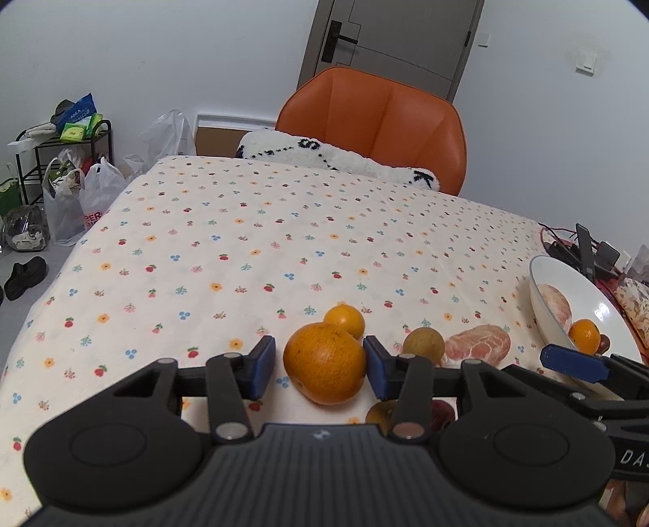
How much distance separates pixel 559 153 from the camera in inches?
32.48

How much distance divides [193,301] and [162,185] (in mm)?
177

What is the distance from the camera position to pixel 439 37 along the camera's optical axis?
119.1 centimetres

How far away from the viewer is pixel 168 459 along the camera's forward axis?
4.6 centimetres

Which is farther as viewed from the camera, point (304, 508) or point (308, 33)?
point (308, 33)

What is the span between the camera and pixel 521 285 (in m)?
0.296

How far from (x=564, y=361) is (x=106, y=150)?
189.5cm

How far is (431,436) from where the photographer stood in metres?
0.059

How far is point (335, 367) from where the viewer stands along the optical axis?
12.8 centimetres

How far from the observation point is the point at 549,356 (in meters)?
0.167

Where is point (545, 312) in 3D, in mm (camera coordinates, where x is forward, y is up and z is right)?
(207, -36, 195)

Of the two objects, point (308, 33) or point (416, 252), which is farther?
point (308, 33)

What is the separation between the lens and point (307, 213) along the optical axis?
300 millimetres

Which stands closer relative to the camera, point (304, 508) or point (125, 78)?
point (304, 508)

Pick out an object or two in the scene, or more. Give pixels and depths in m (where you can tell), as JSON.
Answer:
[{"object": "dark red fruit", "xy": [442, 412]}, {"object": "large orange", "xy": [325, 365], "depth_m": 0.128}, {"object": "small orange", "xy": [345, 320]}, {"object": "counter", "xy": [243, 243], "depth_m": 0.239}, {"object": "orange leather chair", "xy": [373, 130], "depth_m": 0.715}]

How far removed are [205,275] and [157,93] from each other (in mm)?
1558

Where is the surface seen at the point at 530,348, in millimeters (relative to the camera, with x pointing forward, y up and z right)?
(218, -70, 190)

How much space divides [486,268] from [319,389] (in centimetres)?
26.6
